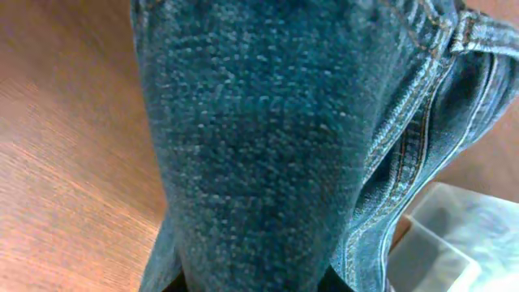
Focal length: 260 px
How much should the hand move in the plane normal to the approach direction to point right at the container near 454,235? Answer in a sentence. Move the gripper 0.241 m to the right and 0.168 m down.
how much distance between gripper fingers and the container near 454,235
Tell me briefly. Distance from the fingertips to the container near 454,235: 0.340 m.
